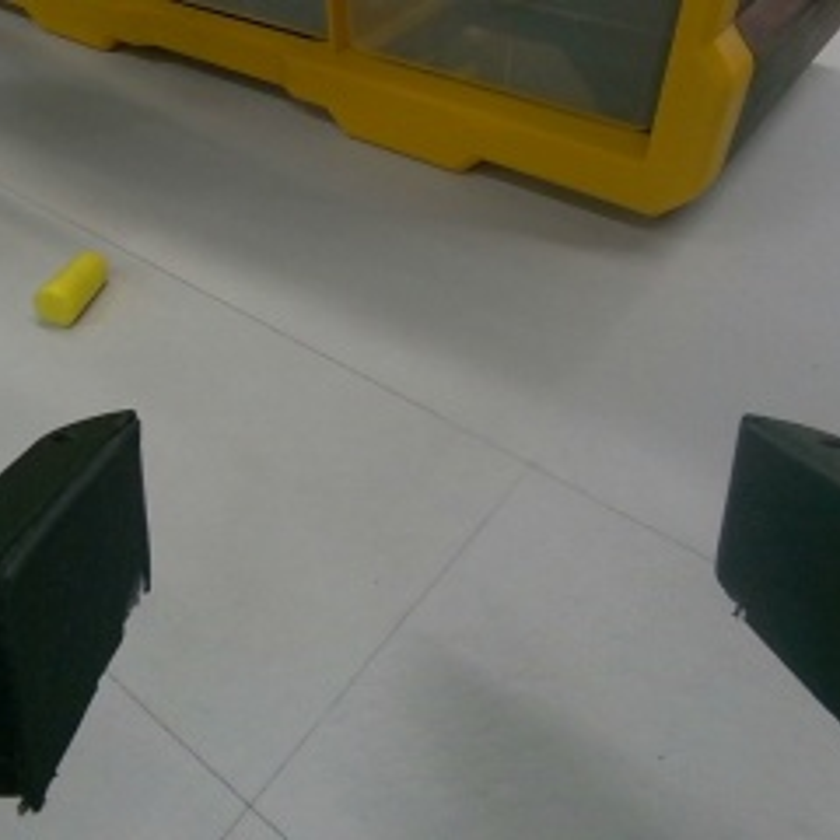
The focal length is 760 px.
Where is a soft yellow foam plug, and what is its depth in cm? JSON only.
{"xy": [61, 299], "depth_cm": 21.1}
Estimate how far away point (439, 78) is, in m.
0.250
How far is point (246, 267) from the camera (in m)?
0.231
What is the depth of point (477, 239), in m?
0.234
